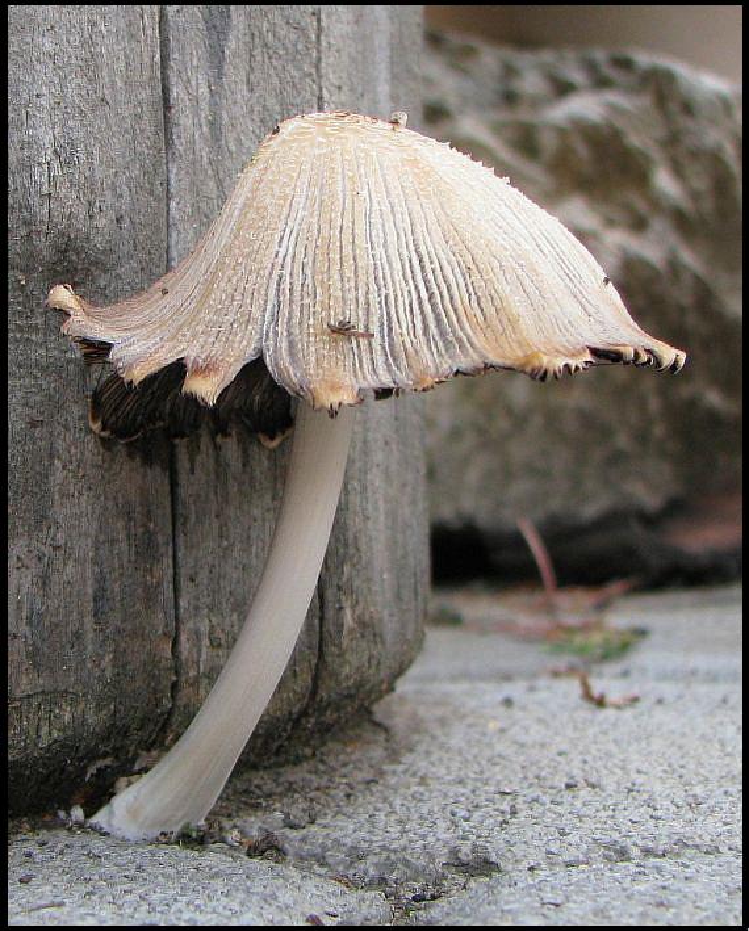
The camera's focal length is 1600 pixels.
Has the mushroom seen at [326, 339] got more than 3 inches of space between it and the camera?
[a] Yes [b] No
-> a
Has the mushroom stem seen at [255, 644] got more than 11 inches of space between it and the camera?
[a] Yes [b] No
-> b
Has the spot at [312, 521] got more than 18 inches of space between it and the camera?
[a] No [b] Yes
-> a
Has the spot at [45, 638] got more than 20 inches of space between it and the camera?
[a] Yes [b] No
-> b
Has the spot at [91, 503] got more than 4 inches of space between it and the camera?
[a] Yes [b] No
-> a
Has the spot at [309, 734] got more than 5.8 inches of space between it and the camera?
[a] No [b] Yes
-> b
